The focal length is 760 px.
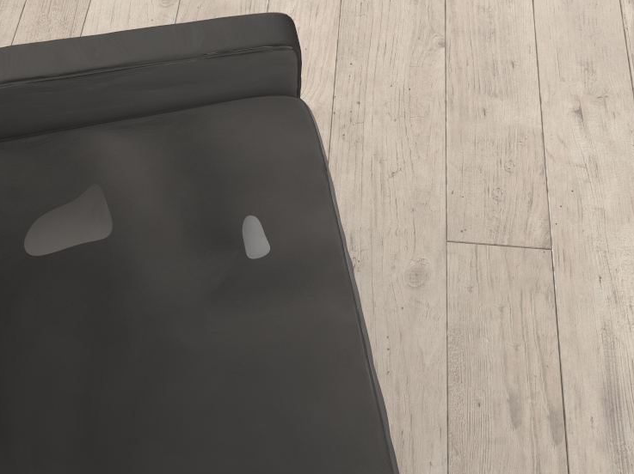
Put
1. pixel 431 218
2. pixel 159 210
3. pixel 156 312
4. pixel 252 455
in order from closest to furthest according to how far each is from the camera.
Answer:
1. pixel 252 455
2. pixel 156 312
3. pixel 159 210
4. pixel 431 218

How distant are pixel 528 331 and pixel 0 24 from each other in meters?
1.39

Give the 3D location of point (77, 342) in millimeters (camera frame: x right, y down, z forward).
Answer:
(-297, 130, 957)

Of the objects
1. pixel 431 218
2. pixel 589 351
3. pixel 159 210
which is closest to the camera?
pixel 159 210

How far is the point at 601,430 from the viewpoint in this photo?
1440 mm

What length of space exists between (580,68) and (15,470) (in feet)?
4.78

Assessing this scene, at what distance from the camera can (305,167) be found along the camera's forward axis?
1.06 meters

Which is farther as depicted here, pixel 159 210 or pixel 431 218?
pixel 431 218

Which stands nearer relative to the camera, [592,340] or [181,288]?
[181,288]

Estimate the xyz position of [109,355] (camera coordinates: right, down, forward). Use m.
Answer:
(-0.25, 0.15, 0.95)

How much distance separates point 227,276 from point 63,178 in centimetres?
28

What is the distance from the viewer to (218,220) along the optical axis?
1.02 metres

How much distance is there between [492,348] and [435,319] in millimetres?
120

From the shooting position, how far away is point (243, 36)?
1.06m

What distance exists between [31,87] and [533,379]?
3.39 feet

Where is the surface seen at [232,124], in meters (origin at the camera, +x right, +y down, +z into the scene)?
(-0.12, -0.16, 1.09)

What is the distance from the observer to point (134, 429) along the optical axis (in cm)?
91

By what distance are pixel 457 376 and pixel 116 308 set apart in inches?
29.3

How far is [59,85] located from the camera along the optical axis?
1043 millimetres

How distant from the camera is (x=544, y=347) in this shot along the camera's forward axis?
1.50 metres

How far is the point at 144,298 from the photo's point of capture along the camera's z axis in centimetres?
97

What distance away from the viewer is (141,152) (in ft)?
3.54

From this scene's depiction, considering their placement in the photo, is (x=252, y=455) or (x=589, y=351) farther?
(x=589, y=351)
